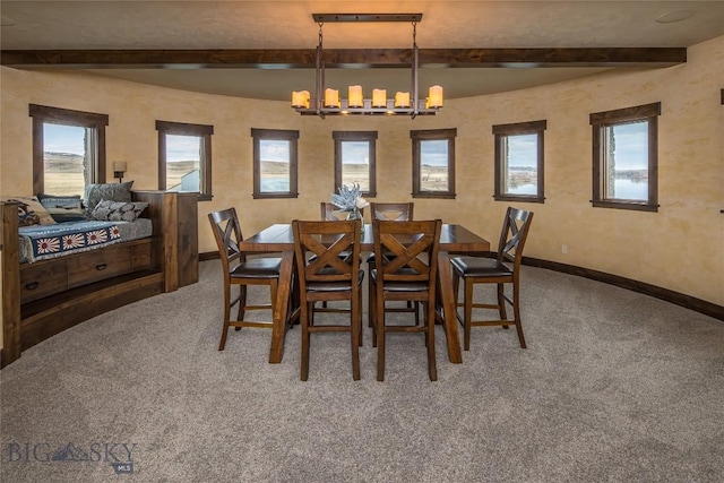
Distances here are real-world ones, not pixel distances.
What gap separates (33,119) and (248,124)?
2909 mm

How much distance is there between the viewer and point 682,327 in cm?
365

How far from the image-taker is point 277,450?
1965mm

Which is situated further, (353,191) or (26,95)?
(26,95)

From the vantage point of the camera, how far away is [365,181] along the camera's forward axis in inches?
300

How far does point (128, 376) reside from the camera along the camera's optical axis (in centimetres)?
273

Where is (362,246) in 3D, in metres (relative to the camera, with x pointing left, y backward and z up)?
(0.00, -2.86, -0.03)

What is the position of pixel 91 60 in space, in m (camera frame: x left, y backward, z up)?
(2.84, -4.42, 1.90)

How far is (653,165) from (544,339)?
2.76 meters

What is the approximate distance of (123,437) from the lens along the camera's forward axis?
2.07 metres

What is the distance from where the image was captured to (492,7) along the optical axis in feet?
11.0

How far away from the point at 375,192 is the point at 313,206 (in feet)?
3.67

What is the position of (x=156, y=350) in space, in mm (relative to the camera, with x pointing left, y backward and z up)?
(1536, -3158, -813)

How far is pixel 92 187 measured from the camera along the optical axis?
5027mm

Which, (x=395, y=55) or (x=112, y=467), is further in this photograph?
(x=395, y=55)

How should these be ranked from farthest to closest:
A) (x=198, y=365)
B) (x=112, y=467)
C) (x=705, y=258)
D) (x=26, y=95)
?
(x=26, y=95) > (x=705, y=258) > (x=198, y=365) > (x=112, y=467)

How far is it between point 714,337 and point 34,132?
7.13 m

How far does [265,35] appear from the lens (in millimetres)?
3973

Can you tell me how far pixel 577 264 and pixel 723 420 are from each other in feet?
12.2

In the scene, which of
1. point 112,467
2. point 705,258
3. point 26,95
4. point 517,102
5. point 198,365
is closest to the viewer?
point 112,467

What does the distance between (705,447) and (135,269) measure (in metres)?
5.01

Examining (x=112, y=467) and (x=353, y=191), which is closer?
(x=112, y=467)

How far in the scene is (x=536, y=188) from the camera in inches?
250
